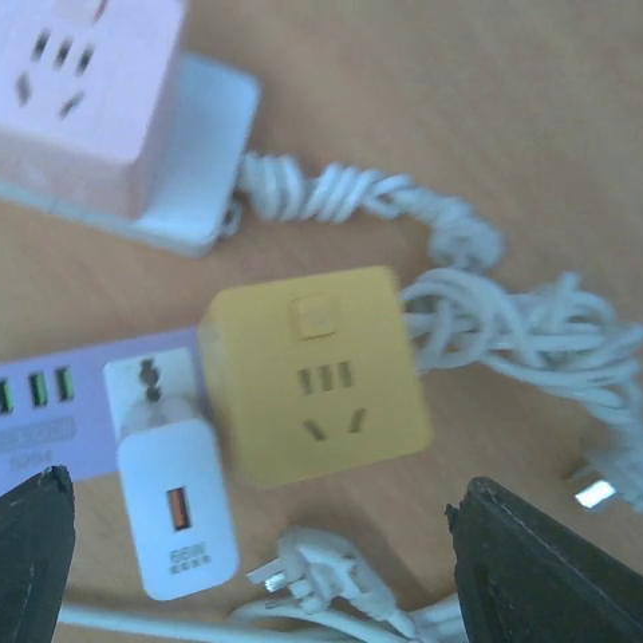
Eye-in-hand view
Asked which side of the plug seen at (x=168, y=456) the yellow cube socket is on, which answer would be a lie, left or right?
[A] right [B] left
[B]
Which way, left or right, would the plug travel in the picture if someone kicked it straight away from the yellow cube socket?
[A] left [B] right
[A]
